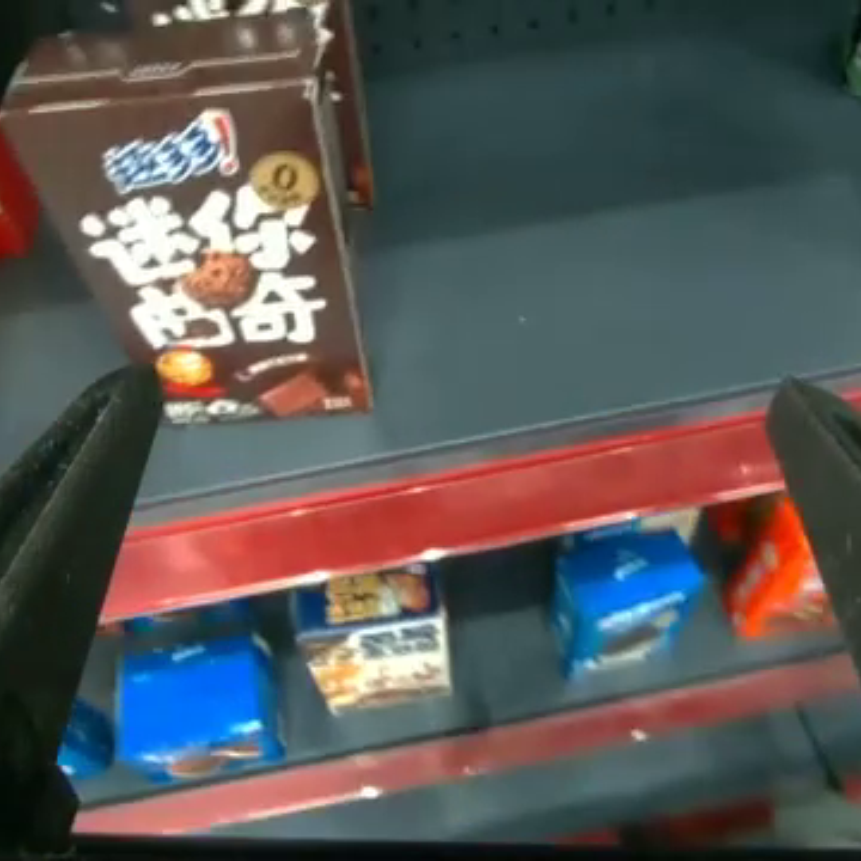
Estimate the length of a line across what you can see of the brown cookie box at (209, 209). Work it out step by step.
Actual span ≈ 8.6 cm
Edge pixels: (54, 218), (340, 203)
Span in the image = √((340 − 54)² + (218 − 203)²) = 286 px
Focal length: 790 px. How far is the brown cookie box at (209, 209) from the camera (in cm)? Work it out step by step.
Depth = focal length × actual span ÷ span in the image = 790 × 8.6 ÷ 286 = 23.8 cm
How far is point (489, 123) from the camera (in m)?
0.429
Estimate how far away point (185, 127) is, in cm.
21.6
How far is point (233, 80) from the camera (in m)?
0.211
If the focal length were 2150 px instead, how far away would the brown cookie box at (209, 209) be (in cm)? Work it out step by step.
Depth = focal length × actual span ÷ span in the image = 2150 × 8.6 ÷ 286 = 64.7 cm
